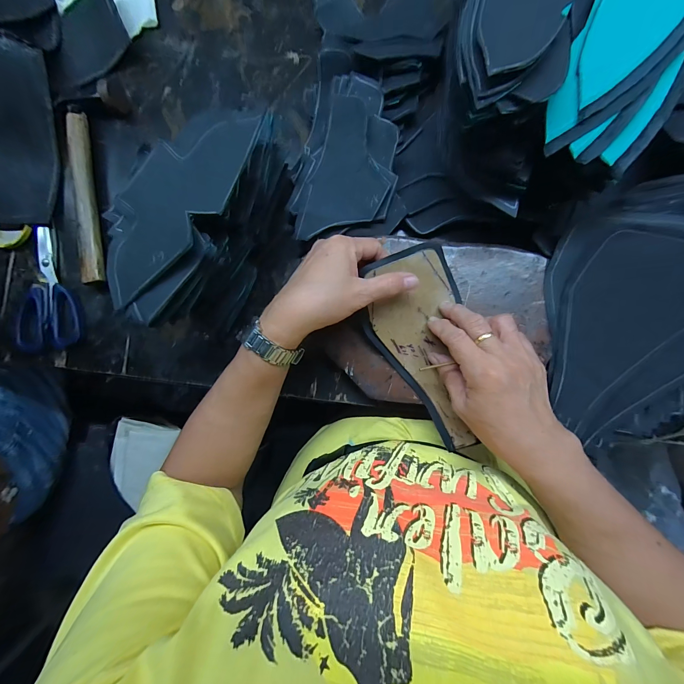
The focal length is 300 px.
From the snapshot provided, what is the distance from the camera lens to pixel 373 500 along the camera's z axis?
22.4 cm

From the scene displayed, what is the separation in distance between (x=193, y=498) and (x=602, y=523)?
329 millimetres

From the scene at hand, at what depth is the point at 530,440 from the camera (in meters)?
0.237

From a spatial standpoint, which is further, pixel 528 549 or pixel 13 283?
pixel 13 283

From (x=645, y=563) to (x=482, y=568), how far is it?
0.464ft

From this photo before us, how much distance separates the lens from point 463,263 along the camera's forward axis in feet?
1.032

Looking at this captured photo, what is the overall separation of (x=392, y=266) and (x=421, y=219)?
0.083m

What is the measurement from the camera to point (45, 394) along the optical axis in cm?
52.5

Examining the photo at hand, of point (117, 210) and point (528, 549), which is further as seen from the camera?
point (117, 210)

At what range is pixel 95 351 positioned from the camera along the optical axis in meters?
0.375

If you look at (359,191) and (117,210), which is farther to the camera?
(359,191)

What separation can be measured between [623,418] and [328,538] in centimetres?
30.4

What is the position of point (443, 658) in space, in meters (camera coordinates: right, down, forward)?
(0.051, 0.158, 0.148)

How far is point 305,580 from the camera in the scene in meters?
0.174

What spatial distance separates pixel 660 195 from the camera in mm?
272

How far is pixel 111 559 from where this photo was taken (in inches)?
8.92

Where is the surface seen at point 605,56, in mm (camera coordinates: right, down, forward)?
(191, -207, 215)

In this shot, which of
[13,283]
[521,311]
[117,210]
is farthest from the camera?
[13,283]

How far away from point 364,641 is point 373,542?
48 millimetres

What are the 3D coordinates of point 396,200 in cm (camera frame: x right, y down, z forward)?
(5.9, -15.3, 31.9)

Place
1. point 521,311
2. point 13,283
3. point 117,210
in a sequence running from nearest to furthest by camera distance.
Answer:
point 117,210, point 521,311, point 13,283

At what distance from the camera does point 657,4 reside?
0.216m

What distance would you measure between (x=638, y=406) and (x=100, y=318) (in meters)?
0.601
